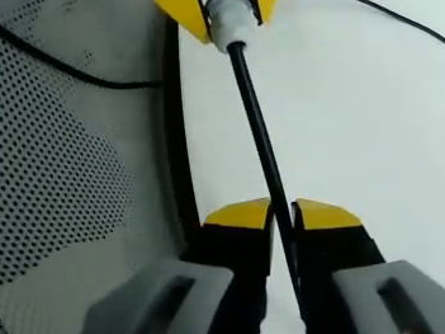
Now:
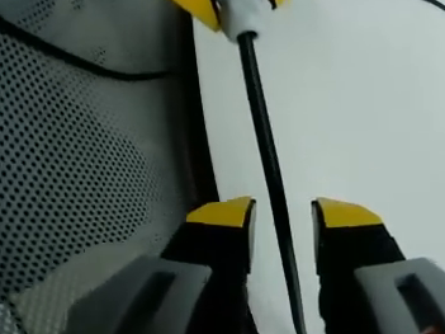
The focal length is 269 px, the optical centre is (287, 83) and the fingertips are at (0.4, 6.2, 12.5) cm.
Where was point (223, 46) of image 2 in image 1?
[212, 56]
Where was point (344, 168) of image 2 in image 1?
[322, 175]
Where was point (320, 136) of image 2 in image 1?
[299, 146]
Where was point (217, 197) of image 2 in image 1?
[194, 203]
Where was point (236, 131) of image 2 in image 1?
[216, 140]
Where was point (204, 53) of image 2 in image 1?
[188, 63]
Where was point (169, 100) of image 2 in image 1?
[149, 110]
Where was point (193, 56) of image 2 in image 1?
[176, 66]
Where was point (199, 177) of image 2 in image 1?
[178, 183]
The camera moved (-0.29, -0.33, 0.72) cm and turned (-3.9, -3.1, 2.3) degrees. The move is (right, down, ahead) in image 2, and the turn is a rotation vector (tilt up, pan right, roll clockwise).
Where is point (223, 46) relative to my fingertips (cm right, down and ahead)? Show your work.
In image 1: (212, 56)
Lens distortion: small
Without the rotation = (212, 56) rotated by (3.9, 3.1, -2.3) degrees = (226, 41)
Parallax in y = 41 − 46 = -5 px, too small to triangulate
Depth ≈ 21.8 cm
Right of the camera ≈ -5.3 cm
Down from the camera ≈ -3.1 cm
Offset = (right, down, depth) − fingertips = (-5.3, -3.1, 21.8) − (0.4, 6.2, 12.5) = (-5.7, -9.3, 9.3) cm
Would closing now pinch that exact spot? no
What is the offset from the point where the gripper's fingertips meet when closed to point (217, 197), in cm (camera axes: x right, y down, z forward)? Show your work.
In image 1: (194, 203)
Lens distortion: too large to triangulate
Depth ≈ 18.1 cm
Right of the camera ≈ -5.2 cm
Down from the camera ≈ 8.4 cm
Offset = (right, down, depth) − fingertips = (-5.2, 8.4, 18.1) − (0.4, 6.2, 12.5) = (-5.6, 2.2, 5.6) cm
Would closing now pinch that exact spot? no
